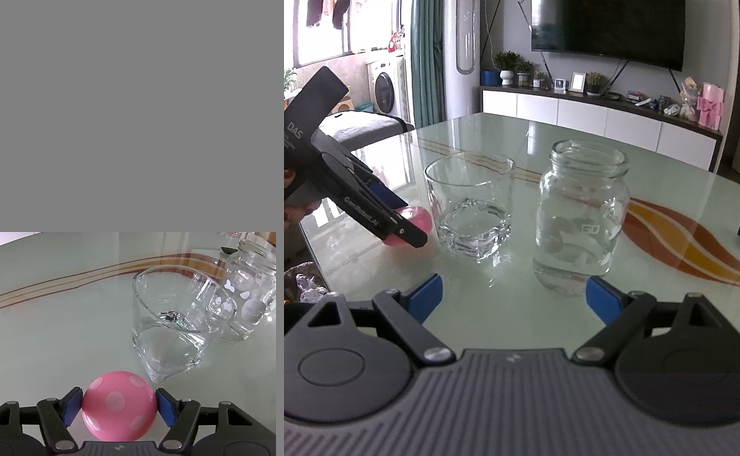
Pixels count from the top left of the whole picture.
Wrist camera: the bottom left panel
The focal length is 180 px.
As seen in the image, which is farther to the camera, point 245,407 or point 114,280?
point 114,280

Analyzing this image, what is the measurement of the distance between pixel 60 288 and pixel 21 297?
73 mm

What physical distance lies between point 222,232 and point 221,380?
0.644 meters

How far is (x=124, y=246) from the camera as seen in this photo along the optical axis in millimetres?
366

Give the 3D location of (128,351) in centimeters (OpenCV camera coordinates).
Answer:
(-1.0, 0.8, 20.9)

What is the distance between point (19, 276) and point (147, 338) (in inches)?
11.48

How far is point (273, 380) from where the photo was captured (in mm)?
199

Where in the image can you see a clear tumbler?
(176,324)

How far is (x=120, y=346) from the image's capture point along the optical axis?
0.212 metres

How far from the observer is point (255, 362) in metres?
0.214

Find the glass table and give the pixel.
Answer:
[43, 289]

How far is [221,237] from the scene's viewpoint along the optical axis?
0.511m

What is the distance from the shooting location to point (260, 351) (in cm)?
22.6

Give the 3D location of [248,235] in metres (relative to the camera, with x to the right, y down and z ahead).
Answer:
(0.558, -0.529, 0.657)

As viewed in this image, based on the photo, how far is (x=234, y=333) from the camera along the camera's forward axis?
210 mm

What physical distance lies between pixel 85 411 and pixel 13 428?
0.065 metres

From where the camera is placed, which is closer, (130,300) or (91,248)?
(130,300)

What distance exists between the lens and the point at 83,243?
373 mm

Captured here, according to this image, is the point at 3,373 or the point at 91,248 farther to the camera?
the point at 91,248
